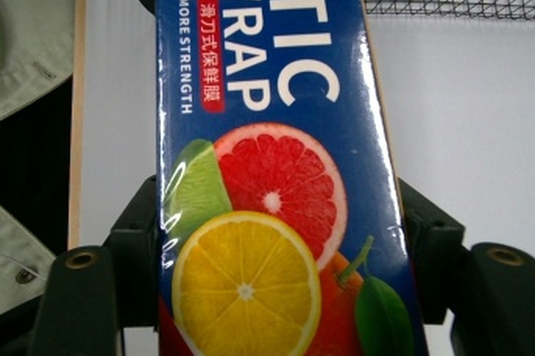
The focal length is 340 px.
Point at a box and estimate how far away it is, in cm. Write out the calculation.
Pixel: (287, 281)
Opposite edges: (159, 169), (392, 166)
Apparent size = √((392 - 159)² + (169 - 166)²) = 233 px
True size ≈ 5.3 cm
Distance = focal length · true size / apparent size = 340 · 5.3 / 233 = 7.7 cm
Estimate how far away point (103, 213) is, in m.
0.26
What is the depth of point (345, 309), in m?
0.07
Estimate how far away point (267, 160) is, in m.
0.08
